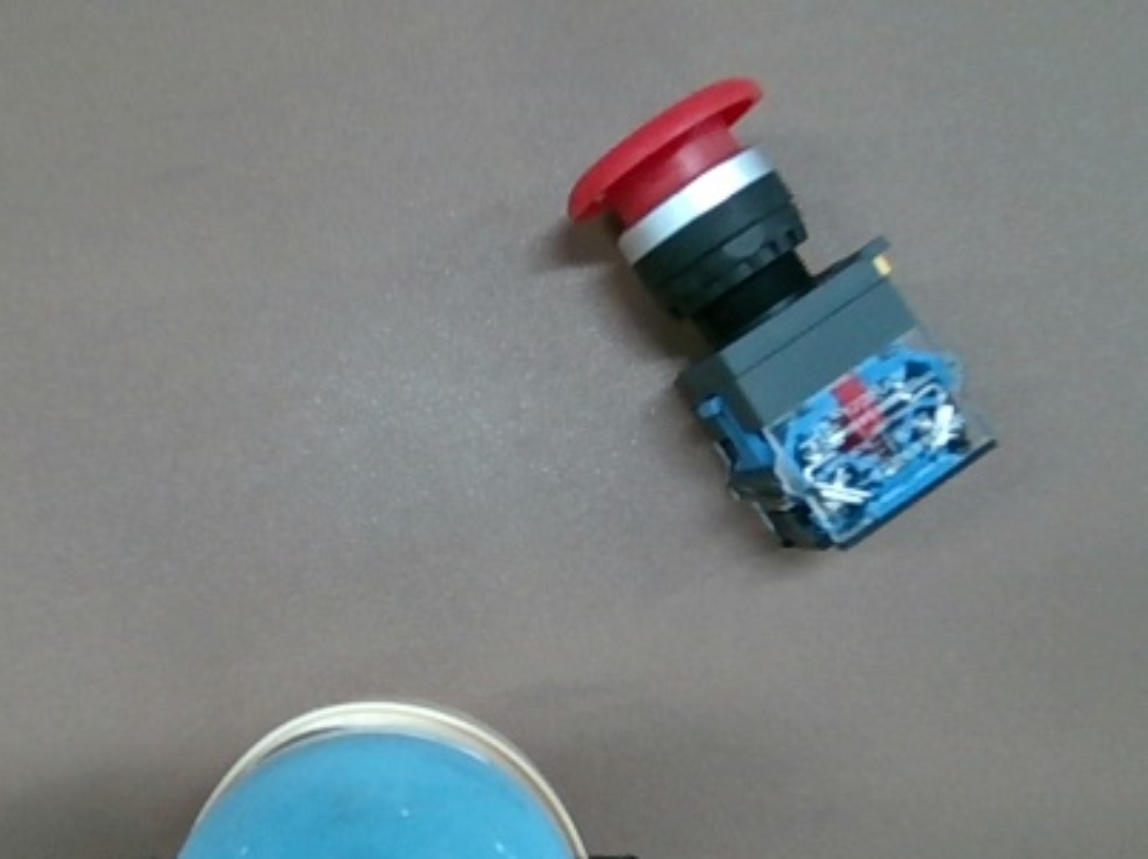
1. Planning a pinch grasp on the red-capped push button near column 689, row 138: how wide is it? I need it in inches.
0.5 inches
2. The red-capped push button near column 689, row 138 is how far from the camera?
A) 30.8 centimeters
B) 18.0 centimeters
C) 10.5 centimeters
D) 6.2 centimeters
B)
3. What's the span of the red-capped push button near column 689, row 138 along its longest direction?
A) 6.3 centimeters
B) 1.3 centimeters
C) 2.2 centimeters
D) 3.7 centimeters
D)
